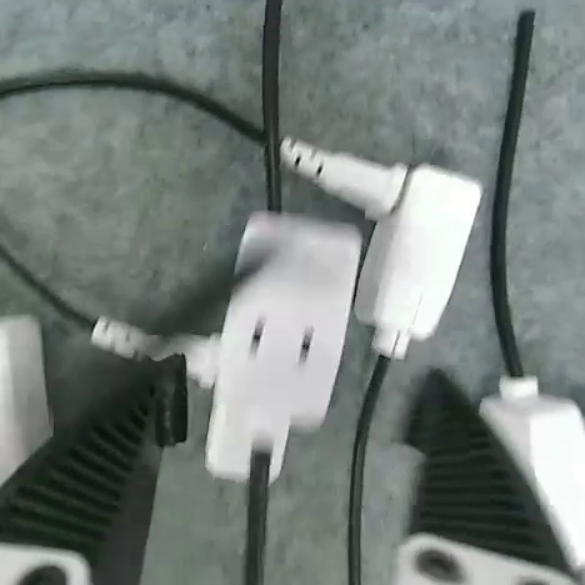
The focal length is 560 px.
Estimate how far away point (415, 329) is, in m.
0.162
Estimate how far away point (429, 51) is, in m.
0.194
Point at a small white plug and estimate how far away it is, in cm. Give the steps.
Location: (370, 185)
Opposite edges: (288, 168), (399, 194)
Size in pixels = √((399 − 288)² + (194 − 168)²) = 114 px
Physical size ≈ 3.5 cm
Depth = focal length × physical size / size in pixels = 560 × 3.5 / 114 = 17.2 cm
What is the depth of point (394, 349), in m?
0.166
